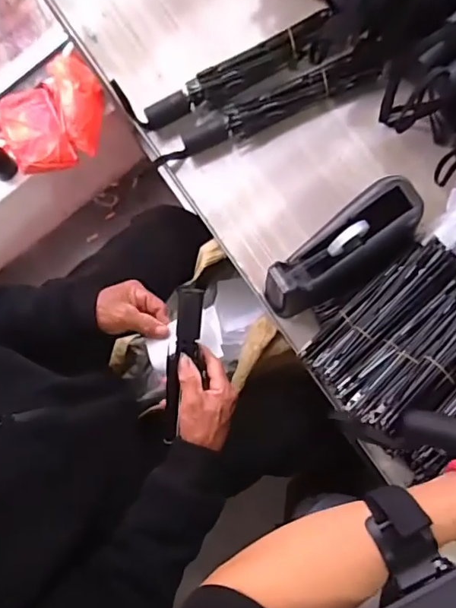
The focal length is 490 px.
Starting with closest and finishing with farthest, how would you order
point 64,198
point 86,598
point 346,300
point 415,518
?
point 415,518, point 86,598, point 346,300, point 64,198

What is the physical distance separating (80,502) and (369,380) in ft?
1.177

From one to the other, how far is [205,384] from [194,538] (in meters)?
0.184

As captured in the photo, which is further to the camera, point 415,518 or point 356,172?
point 356,172

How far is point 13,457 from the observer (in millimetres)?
488

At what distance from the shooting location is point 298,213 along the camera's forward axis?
0.711 m

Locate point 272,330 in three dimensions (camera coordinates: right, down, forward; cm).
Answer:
(6.4, 4.5, 70.2)

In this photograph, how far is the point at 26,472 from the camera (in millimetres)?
495

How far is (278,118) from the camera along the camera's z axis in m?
0.705

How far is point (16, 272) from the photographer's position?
138.7 centimetres

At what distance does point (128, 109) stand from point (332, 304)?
399mm

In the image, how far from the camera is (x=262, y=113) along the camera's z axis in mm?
693

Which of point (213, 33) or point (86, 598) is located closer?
point (86, 598)

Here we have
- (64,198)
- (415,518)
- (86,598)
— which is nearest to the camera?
(415,518)

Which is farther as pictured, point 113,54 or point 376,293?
point 113,54

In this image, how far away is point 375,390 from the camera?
52.7cm

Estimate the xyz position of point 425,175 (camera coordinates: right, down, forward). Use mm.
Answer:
(258, -161, 667)

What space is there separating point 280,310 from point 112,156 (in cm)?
91.4

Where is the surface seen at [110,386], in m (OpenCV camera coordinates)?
(-0.155, 0.114, 0.637)

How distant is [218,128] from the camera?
697mm

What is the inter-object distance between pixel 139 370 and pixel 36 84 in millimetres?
853

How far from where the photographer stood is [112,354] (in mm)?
737

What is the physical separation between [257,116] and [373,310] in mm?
308
